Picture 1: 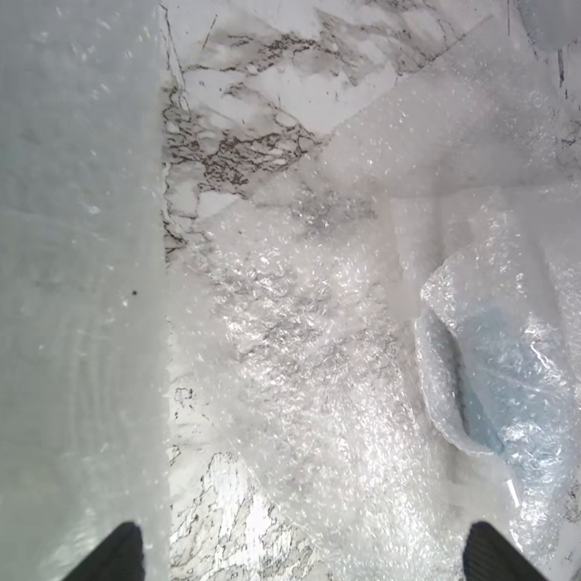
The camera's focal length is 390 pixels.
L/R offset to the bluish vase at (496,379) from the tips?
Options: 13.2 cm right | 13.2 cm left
13.2 cm right
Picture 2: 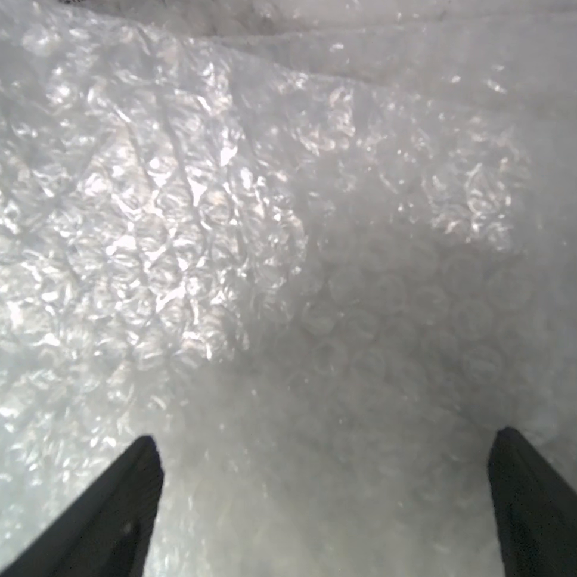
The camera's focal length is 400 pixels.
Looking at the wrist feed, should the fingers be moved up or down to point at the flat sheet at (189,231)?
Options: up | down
up
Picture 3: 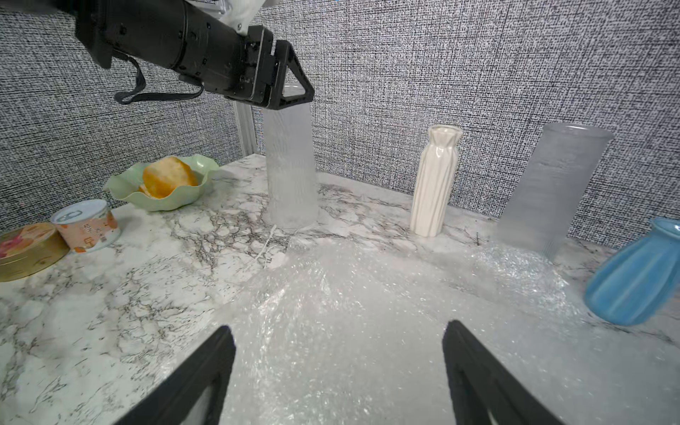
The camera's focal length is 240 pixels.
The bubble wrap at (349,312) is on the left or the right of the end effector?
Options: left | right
right
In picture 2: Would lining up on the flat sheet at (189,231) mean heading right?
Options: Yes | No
No
